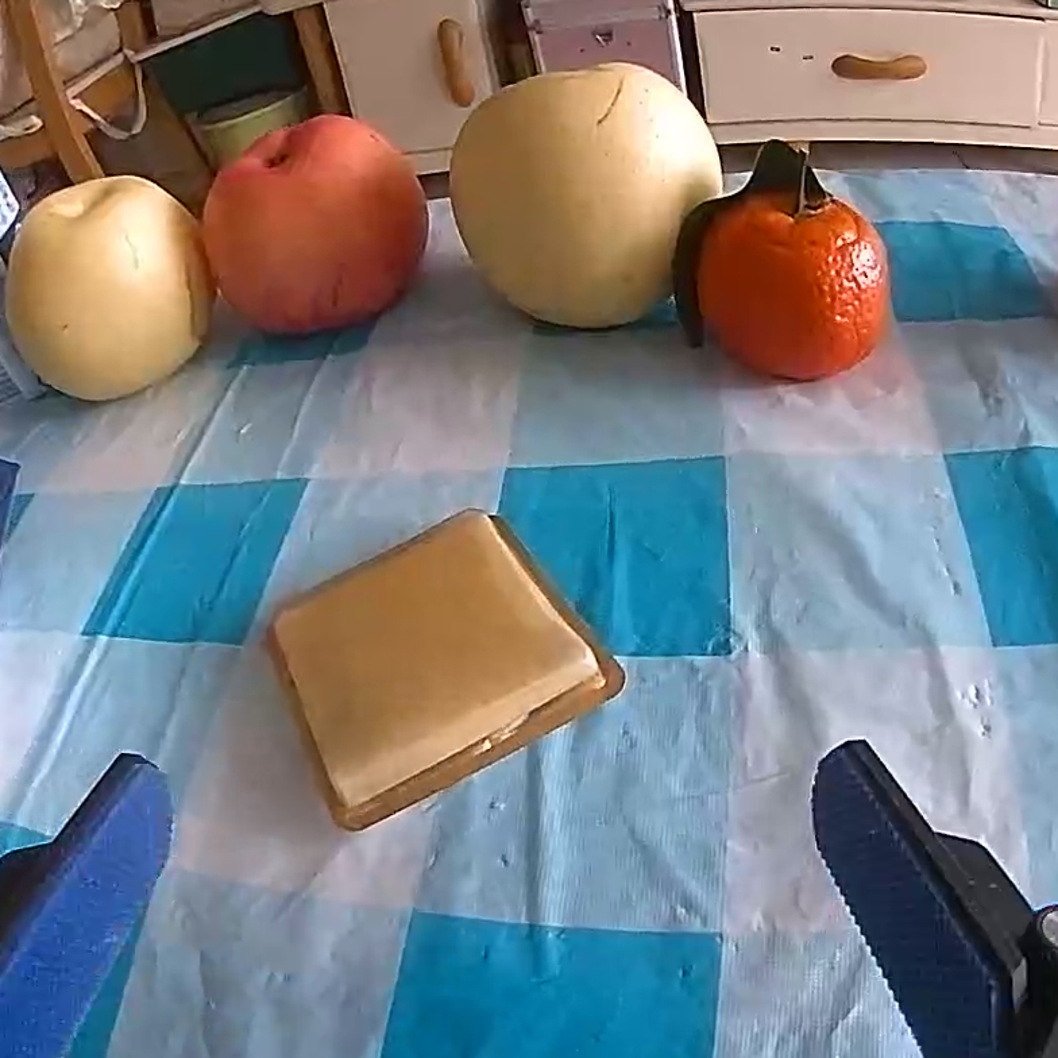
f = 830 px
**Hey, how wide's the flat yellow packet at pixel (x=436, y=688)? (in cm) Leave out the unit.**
5.9

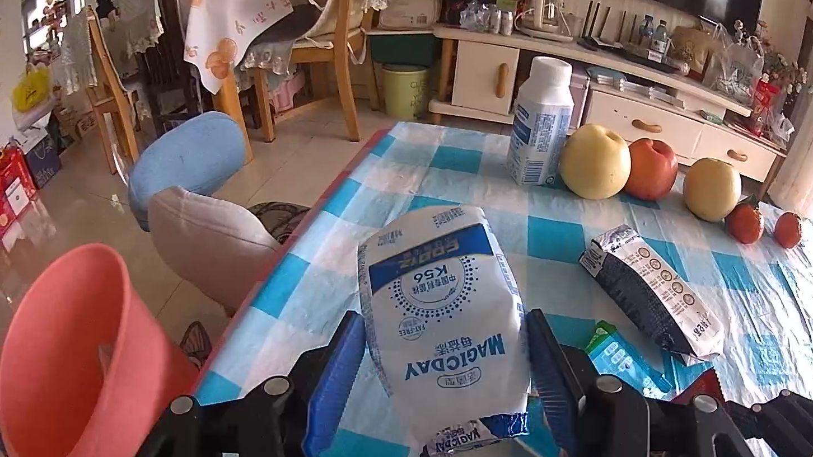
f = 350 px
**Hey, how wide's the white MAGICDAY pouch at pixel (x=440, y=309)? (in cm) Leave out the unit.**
5.4

